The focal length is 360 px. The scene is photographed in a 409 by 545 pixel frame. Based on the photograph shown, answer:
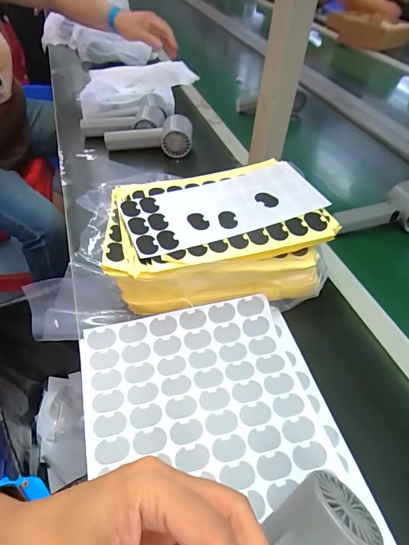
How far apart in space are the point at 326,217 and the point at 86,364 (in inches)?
11.55

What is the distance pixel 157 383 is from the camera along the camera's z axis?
1.143 feet

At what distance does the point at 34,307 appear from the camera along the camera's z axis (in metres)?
0.378

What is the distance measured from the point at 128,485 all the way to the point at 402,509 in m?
0.255

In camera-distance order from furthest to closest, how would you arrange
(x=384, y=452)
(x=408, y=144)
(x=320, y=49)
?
(x=320, y=49) > (x=408, y=144) > (x=384, y=452)

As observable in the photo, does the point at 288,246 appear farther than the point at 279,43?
No

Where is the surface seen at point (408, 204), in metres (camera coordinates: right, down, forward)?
(0.293, -0.097, 0.515)

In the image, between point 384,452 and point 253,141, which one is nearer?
point 384,452

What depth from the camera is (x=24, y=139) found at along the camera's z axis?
1004 millimetres

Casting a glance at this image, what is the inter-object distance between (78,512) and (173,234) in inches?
10.32

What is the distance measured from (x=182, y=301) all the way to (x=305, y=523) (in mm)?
230

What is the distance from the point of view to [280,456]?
0.303m

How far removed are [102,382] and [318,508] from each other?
0.215m

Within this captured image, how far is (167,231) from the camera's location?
374 millimetres

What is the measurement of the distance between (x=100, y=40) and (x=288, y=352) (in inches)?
42.94

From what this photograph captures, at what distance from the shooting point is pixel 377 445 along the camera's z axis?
0.330m

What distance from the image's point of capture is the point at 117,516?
151 millimetres

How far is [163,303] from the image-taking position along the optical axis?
392 mm

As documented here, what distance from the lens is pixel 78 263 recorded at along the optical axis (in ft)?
1.519

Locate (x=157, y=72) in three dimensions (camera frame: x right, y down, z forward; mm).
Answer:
(-136, -582, 1045)

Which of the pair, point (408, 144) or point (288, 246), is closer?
point (288, 246)

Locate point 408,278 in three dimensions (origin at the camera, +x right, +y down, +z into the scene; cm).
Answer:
(30.9, 0.9, 54.3)

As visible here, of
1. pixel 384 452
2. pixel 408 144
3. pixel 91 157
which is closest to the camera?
pixel 384 452
